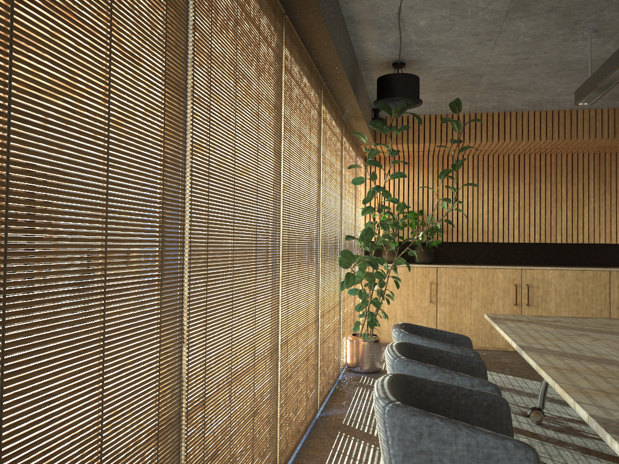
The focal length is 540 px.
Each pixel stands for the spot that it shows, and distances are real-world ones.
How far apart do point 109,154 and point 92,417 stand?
2.39 ft

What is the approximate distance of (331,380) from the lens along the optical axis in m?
5.62

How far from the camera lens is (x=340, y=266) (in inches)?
242

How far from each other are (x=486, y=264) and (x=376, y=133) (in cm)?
283

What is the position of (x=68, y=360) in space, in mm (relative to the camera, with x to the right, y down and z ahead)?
(-610, 327, 1358)

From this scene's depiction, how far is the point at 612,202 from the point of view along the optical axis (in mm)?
8389

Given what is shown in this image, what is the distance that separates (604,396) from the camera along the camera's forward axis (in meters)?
2.25

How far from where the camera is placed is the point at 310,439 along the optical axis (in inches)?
168

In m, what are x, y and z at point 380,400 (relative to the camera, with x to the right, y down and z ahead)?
(0.29, 0.69, 2.18)

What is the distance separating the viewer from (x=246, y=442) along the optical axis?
2.82 meters

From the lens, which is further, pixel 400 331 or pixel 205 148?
pixel 400 331

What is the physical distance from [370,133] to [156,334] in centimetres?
581

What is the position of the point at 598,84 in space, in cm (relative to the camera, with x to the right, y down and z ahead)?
(235, -120, 436)

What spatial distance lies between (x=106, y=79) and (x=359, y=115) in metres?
4.95

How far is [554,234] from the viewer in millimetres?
8547

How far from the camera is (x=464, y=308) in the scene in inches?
323

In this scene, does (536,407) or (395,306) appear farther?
(395,306)

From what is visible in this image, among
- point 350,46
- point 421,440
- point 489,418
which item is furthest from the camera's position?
point 350,46

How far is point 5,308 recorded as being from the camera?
115 cm

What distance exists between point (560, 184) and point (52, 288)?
8.65 metres

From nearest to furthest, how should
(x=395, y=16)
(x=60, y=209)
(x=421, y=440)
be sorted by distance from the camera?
(x=421, y=440)
(x=395, y=16)
(x=60, y=209)

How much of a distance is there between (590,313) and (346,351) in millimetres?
3826
